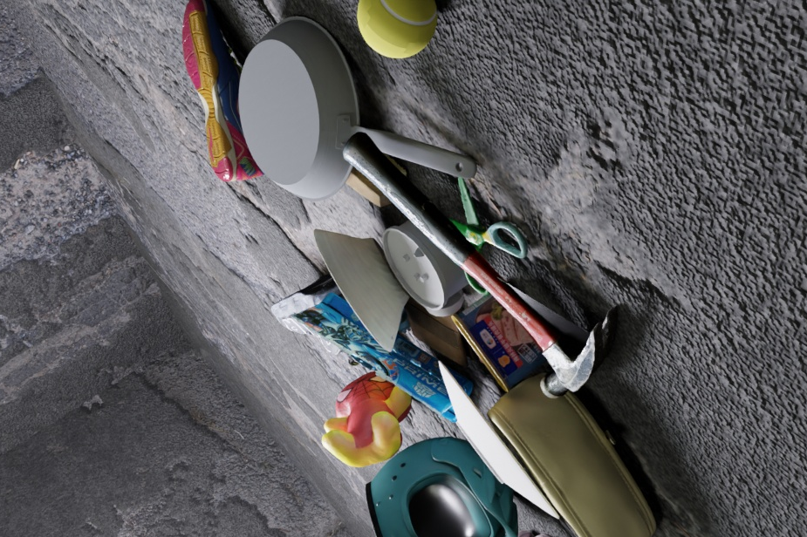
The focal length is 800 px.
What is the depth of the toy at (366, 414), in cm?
127.9
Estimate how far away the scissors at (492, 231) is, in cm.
79.4
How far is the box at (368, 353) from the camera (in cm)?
109.5
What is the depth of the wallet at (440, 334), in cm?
102.7
